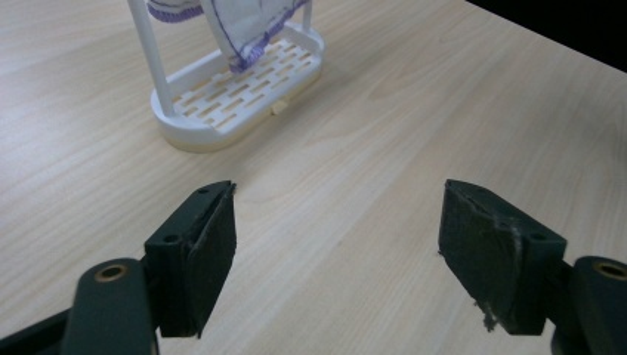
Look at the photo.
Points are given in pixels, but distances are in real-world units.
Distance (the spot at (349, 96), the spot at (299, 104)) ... 4.8 centimetres
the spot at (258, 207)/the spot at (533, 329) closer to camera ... The spot at (533, 329)
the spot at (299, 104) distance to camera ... 27.9 centimetres
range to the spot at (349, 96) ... 29.3 centimetres
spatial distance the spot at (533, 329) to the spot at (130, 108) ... 27.9 centimetres
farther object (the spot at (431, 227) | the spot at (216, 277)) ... The spot at (431, 227)
